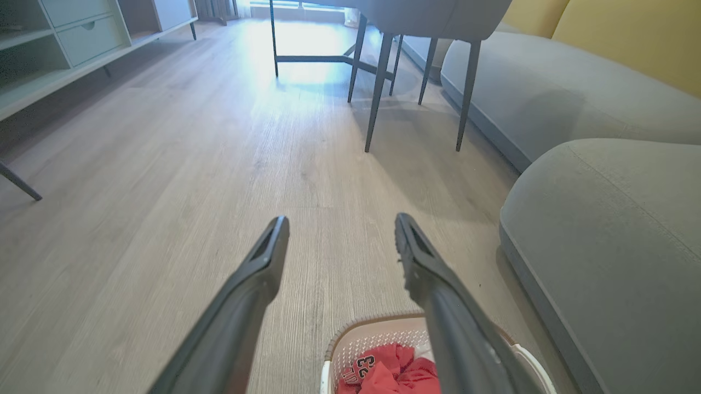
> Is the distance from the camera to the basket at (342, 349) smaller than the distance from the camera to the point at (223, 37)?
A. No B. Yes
B. Yes
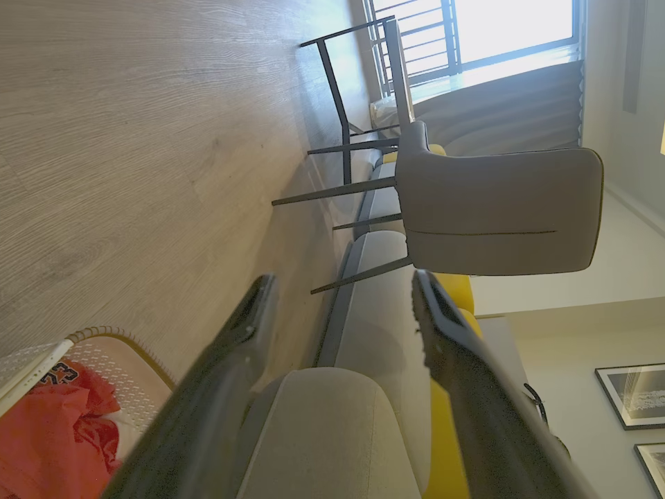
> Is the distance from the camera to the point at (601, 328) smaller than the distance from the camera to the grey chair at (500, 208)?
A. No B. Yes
A. No
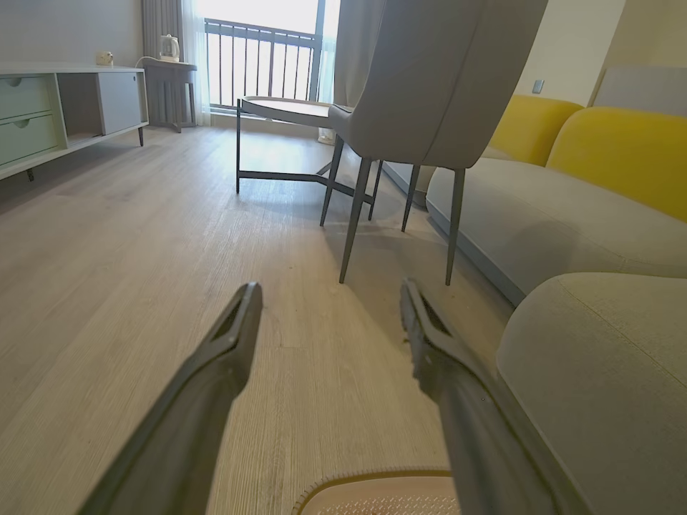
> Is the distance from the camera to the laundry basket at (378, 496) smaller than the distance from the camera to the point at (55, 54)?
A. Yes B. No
A. Yes
